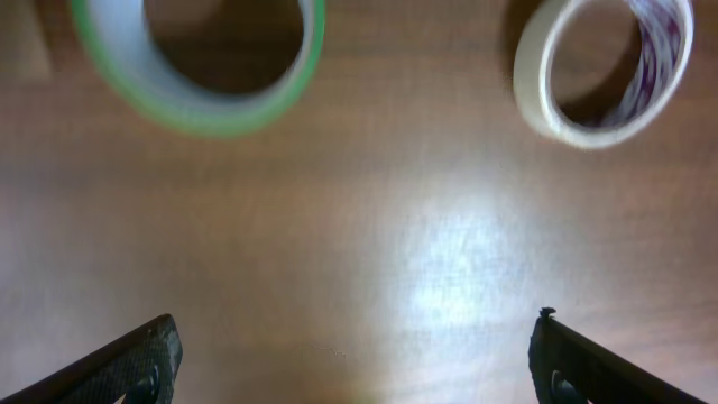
1. Say how much deeper the point at [343, 358] sits than the point at [543, 43]. (in inches) Leave out the unit.
3.4
2. Find the distance between the point at [395, 306] and the point at [343, 358]. (in inches) Leave out the unit.
2.3
3. distance from the point at [292, 355] to the point at [543, 43]? (in inches) Leave out the unit.
10.0
4. depth from camera for the point at [292, 355]
(in inches) Leave out the unit.
10.4
5. For my depth test, please say which of the point at [241, 185] and the point at [320, 363] is the farther object.
point at [320, 363]
6. I need the actual distance from the point at [231, 236] to the point at [320, 363], not the on-screen one. (in inches) Leave out the unit.
4.8
